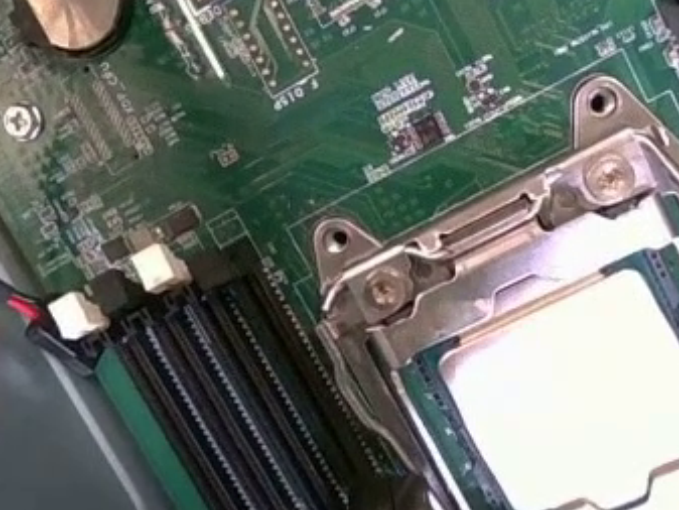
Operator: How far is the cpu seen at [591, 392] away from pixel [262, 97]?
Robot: 3.4 inches
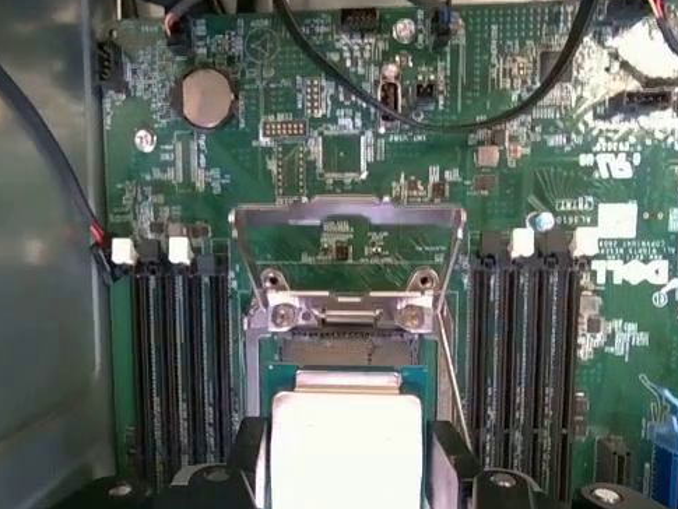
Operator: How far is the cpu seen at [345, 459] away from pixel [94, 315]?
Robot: 4.6 inches
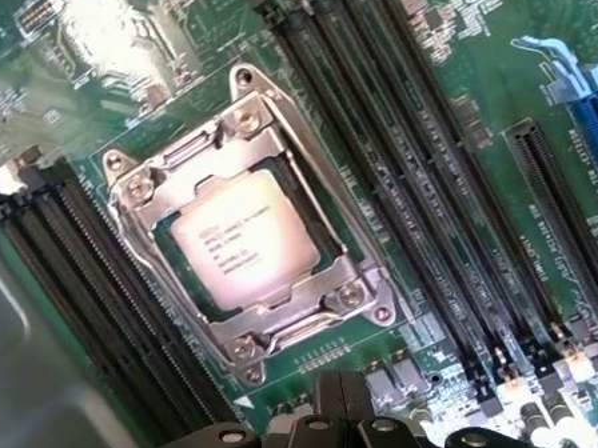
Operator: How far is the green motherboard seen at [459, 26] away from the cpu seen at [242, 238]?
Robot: 3.9 inches
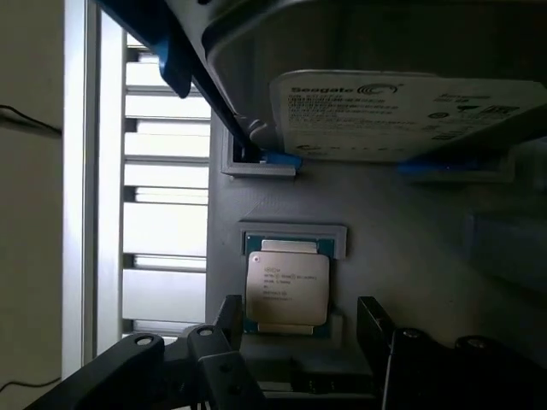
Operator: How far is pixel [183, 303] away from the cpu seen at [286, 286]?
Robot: 2.6 inches
